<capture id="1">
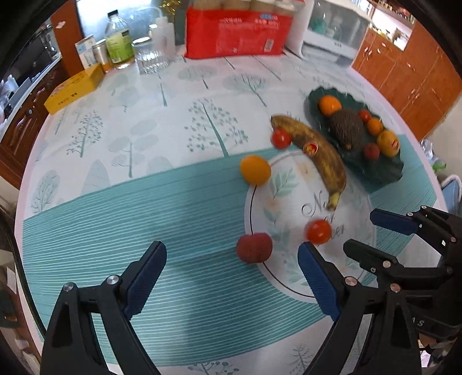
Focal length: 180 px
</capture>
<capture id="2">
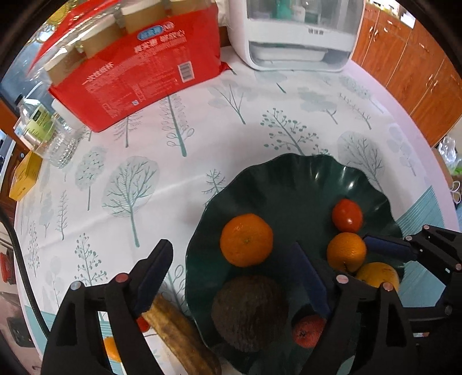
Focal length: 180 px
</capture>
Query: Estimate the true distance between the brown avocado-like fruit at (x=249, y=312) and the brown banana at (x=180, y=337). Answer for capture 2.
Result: 7.6 centimetres
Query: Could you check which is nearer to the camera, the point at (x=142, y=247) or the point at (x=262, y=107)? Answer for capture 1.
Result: the point at (x=142, y=247)
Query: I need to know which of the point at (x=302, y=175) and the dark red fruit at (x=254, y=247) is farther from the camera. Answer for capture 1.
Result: the point at (x=302, y=175)
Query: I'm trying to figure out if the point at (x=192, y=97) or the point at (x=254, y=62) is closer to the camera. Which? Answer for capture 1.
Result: the point at (x=192, y=97)
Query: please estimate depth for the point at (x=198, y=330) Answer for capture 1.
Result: 13.9 centimetres
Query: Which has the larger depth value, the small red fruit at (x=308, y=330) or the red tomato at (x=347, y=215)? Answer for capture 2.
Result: the red tomato
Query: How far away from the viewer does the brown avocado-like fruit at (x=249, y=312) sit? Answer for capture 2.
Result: 10.2 centimetres
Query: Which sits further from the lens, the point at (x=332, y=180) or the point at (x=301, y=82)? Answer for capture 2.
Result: the point at (x=301, y=82)
